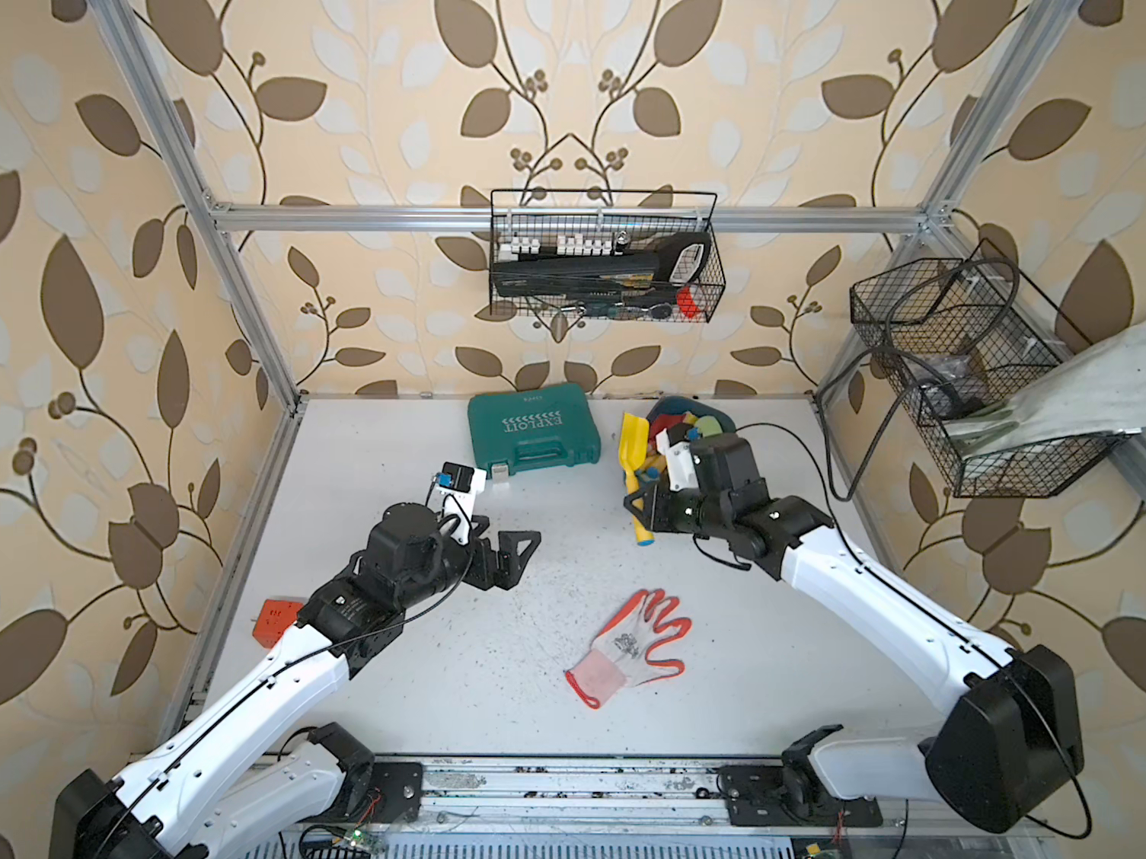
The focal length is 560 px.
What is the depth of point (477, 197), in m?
0.921
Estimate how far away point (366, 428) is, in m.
1.184
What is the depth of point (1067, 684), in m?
0.422
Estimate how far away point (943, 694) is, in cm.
44.1
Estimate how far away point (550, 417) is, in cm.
112.2
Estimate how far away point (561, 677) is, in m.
0.857
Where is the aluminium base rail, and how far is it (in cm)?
(426, 814), 74.0 cm
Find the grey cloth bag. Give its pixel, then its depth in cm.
(1087, 394), 60.9 cm
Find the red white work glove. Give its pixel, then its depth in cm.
(617, 654), 86.6 cm
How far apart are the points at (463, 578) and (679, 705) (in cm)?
42.0
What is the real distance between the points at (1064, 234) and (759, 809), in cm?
83.8
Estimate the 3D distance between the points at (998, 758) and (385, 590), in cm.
51.4
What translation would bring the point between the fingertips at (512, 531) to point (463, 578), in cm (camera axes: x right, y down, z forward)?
-5.7, 4.2, -8.8
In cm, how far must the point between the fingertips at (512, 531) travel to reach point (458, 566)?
12.1
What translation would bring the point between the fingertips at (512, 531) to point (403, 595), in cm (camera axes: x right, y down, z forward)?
-11.2, 4.5, -15.6
